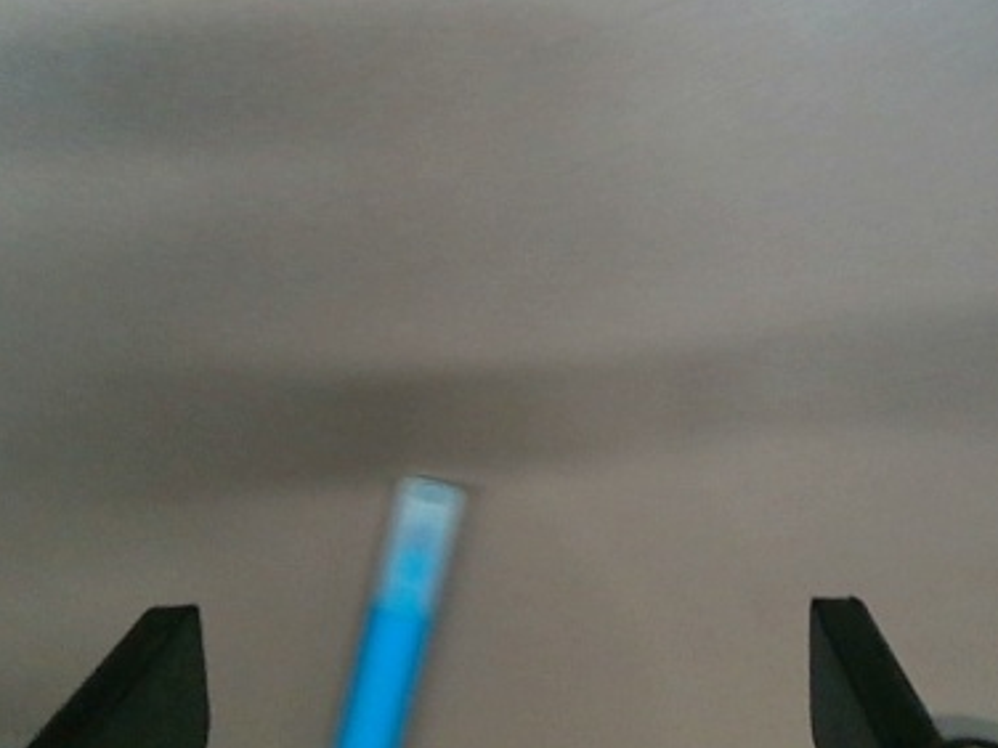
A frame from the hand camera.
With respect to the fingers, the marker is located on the left.
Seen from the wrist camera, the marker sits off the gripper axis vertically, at 0.082 m down.
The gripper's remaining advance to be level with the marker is 0.105 m.
